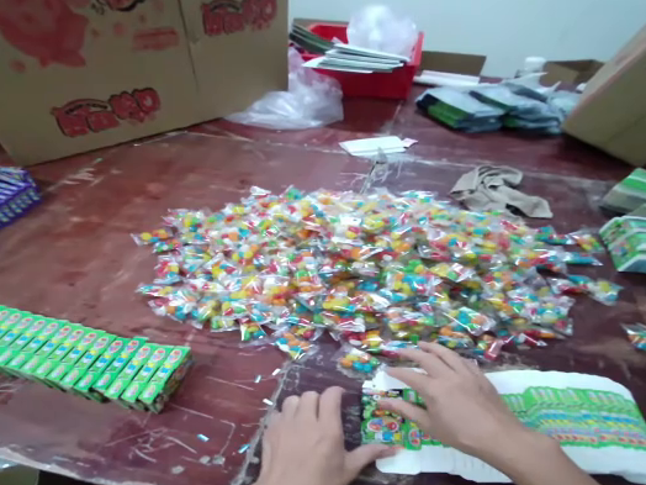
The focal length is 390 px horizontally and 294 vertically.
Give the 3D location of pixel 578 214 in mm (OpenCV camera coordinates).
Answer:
(494, -65, 794)

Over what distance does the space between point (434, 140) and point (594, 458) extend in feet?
3.096

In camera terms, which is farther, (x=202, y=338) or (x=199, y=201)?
(x=199, y=201)

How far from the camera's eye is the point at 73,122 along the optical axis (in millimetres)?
868

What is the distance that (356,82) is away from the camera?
1.292m

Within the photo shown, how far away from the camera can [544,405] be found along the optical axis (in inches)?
15.55

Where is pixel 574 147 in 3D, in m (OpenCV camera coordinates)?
(0.641, -0.308, 1.092)

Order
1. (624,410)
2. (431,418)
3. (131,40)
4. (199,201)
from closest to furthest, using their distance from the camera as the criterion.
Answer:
(431,418) → (624,410) → (199,201) → (131,40)

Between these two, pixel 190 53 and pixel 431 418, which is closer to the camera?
pixel 431 418

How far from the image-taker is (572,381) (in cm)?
43.5

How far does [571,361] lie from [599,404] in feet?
0.259

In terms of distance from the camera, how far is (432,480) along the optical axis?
12.92 inches

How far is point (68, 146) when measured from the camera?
878 mm

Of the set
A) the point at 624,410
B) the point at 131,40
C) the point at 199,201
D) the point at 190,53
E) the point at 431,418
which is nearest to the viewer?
the point at 431,418

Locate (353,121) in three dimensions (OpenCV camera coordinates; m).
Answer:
(0.081, -0.426, 1.178)

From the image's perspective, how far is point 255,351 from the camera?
45.8cm

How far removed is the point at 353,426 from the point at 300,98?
109.6cm

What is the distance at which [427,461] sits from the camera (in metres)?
0.340

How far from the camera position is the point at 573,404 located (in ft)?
1.324

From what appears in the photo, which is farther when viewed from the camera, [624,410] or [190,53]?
[190,53]

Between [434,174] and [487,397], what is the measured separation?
0.689 meters

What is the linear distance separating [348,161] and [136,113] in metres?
0.495

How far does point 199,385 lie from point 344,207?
0.356 m
